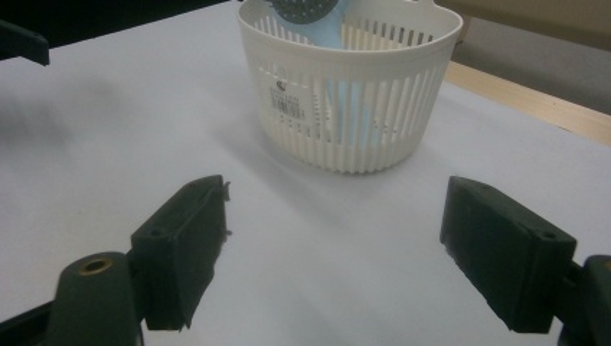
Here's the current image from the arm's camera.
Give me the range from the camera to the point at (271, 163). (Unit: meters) 0.263 m
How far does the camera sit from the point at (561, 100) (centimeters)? 36.2 cm
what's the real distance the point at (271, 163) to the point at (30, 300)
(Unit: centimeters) 17.6 cm
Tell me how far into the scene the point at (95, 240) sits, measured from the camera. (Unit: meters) 0.213 m
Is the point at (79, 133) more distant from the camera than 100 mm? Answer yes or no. Yes
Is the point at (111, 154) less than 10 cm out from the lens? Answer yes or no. No
